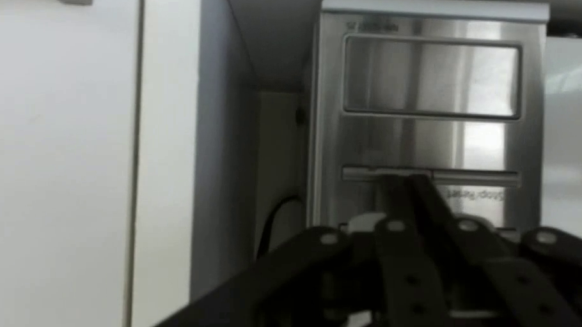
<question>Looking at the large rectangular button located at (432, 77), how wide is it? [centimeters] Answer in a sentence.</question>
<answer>The real width of the large rectangular button located at (432, 77) is roughly 2.7cm.</answer>
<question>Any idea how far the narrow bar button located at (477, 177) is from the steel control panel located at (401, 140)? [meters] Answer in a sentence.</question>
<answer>The estimated distance from the steel control panel located at (401, 140) to the narrow bar button located at (477, 177) is 0.032m.</answer>
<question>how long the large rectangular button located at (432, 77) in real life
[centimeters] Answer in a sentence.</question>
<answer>Taking its longest dimension, the large rectangular button located at (432, 77) measures about 6.7cm.</answer>
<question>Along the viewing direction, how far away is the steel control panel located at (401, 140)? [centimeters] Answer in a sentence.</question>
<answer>The depth of the steel control panel located at (401, 140) is 17.5cm.</answer>
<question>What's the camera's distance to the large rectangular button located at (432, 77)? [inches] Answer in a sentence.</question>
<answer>The z-distance from the camera to the large rectangular button located at (432, 77) is 6.9in.</answer>
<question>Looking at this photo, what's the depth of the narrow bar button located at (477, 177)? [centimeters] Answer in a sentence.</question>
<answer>The range from the camera to the narrow bar button located at (477, 177) is 17.6cm.</answer>
